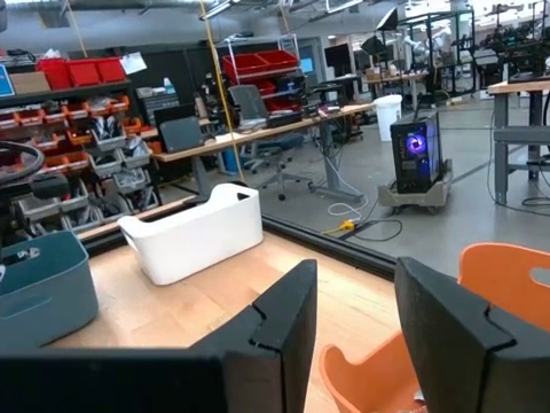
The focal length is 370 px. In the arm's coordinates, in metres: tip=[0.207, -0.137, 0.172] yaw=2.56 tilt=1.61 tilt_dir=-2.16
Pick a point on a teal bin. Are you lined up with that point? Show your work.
Teal bin: at (40, 305)
Where the gripper would land if lowered vertically: below the image
Offset right in the image ≈ -0.349 m
Offset up in the image ≈ 0.256 m
Image right, in the arm's axes = (cos(yaw), sin(yaw)) = (cos(2.56), sin(2.56)) = (-0.836, 0.549)
Image up, in the arm's axes = (-sin(yaw), cos(yaw)) = (-0.549, -0.836)
Move = offset right * image right + offset up * image up = -0.349 * (-0.836, 0.549) + 0.256 * (-0.549, -0.836) = (0.151, -0.406) m
Goal = tip + move = (0.207, -0.137) + (0.151, -0.406) = (0.358, -0.543) m
Length of the move = sqrt(0.151^2 + (-0.406)^2) = 0.433 m
Lined up (within 0.02 m)? 0.433 >= 0.02, so no
